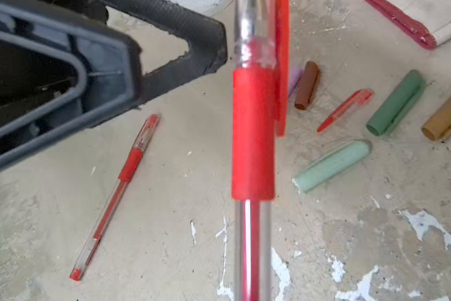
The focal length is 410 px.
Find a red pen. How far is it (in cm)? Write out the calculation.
Position in the image: (360, 98)
Endpoints: (320, 124), (371, 90)
Span in pixels = sqrt((371 - 320)^2 + (124 - 90)^2) = 61 px
True span ≈ 4.7 cm
Depth = focal length * true span / span in pixels = 410 * 4.7 / 61 = 31.6 cm
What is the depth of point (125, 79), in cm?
10.2
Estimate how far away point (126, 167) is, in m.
0.369
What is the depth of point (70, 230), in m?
0.365
